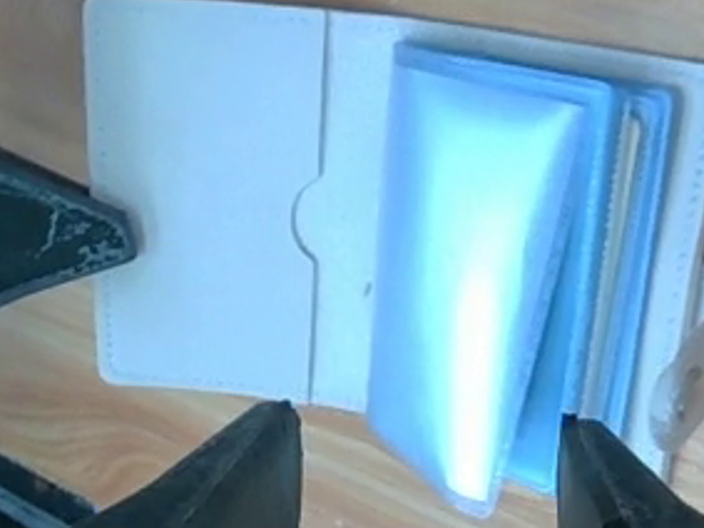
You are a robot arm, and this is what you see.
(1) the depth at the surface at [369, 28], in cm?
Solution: 25.6 centimeters, roughly.
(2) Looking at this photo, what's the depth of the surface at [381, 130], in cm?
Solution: Approximately 26.1 centimeters.
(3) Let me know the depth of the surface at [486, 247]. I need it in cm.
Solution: Its depth is about 23.1 centimeters.
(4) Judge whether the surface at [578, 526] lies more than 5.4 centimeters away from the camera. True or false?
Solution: true
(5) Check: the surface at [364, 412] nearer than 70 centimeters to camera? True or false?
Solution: true
